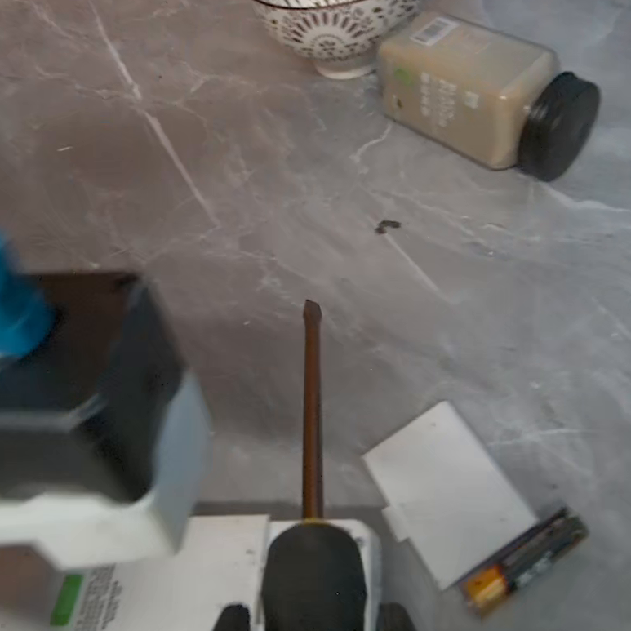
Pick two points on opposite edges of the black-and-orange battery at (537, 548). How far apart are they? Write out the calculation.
True size ≈ 4.3 cm
Edges: (467, 602), (578, 517)
Apparent size = √((578 - 467)² + (602 - 517)²) = 140 px
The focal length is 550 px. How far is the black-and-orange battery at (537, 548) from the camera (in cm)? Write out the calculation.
Depth = focal length · true size / apparent size = 550 · 4.3 / 140 = 16.9 cm
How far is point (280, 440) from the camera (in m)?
0.219
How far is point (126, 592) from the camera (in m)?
0.186
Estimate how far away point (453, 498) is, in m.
0.188
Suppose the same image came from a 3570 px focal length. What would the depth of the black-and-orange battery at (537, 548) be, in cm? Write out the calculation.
Depth = focal length · true size / apparent size = 3570 · 4.3 / 140 = 109.7 cm
